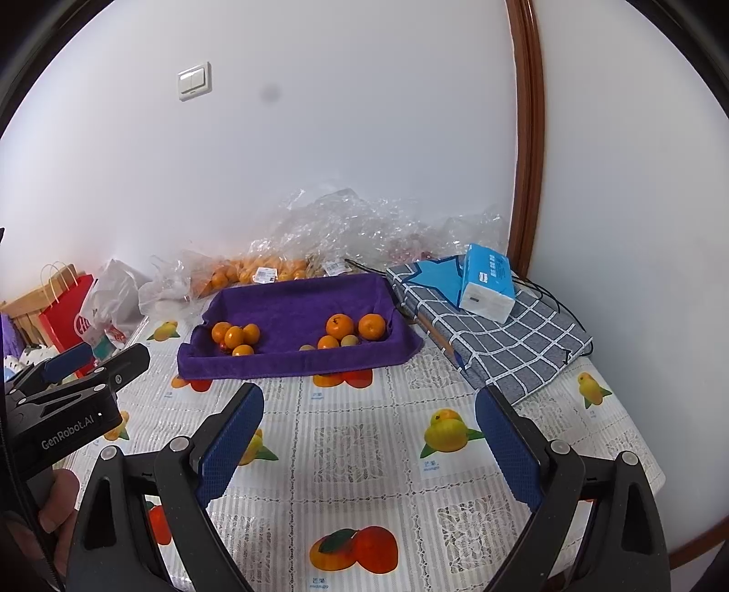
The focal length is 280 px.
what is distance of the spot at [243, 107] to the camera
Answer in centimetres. Depth: 47.1 centimetres.
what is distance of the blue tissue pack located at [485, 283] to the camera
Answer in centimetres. Depth: 42.2 centimetres.
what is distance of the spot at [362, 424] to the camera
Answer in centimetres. Depth: 32.0 centimetres.
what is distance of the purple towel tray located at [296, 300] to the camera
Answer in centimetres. Depth: 53.5 centimetres.
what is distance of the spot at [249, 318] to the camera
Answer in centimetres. Depth: 49.2 centimetres.
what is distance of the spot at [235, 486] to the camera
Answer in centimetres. Depth: 24.2 centimetres.
